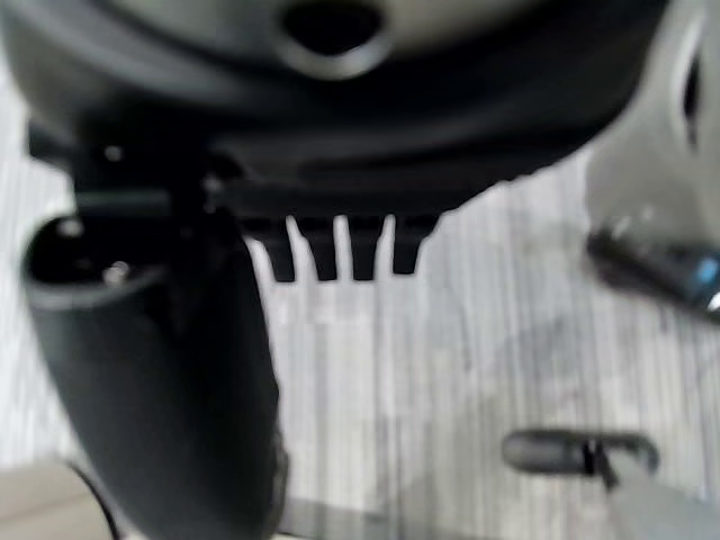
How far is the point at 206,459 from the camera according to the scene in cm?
6.2

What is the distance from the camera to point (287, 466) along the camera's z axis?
9.7 cm

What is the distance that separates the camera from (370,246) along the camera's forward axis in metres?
0.129

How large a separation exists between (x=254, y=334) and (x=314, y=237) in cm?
5.9

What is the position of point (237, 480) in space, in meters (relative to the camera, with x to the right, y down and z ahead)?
(-0.025, 0.041, 0.070)

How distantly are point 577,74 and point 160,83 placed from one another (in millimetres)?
59

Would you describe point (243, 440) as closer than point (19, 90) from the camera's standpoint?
No

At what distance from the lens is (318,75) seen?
1.86 inches

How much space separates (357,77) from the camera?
0.047 metres

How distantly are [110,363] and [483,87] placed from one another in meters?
0.066

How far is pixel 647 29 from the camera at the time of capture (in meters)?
0.046

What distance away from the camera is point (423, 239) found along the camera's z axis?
0.133 meters

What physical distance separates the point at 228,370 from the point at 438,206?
0.057m

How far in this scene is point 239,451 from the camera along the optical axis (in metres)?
0.068

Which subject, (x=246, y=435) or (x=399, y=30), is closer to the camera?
(x=399, y=30)

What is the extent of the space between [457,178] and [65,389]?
0.239ft

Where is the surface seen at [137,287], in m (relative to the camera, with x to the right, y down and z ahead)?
(-0.030, 0.001, 0.047)

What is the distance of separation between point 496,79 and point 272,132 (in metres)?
0.033

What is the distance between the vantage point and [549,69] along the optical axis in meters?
0.048

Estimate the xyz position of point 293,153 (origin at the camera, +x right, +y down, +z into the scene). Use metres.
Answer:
(-0.011, -0.021, 0.054)
